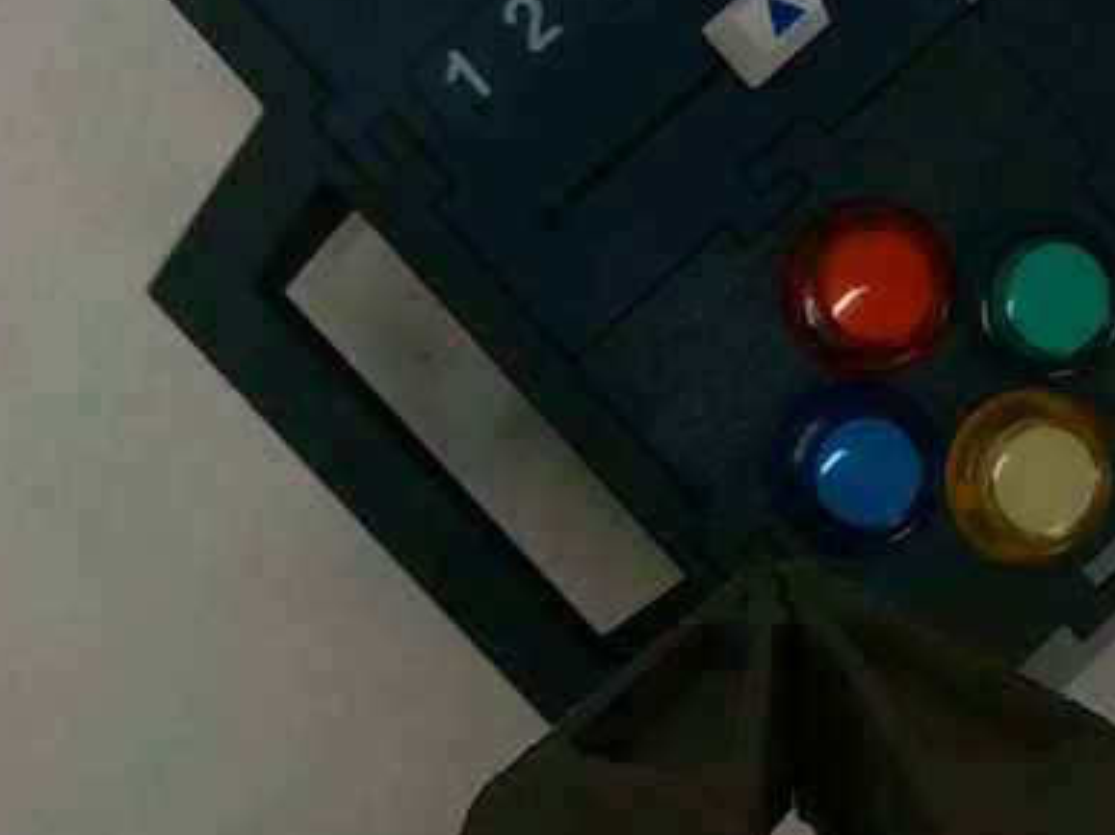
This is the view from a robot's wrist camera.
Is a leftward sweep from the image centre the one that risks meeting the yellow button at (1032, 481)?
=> No.
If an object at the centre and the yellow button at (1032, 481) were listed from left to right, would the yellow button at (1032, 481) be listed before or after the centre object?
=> After.
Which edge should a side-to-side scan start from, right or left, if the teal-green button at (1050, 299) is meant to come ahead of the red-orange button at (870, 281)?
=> Right.
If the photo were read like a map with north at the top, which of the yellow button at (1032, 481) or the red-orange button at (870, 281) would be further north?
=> The red-orange button.
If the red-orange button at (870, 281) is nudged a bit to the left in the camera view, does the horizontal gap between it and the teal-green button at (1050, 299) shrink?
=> No.
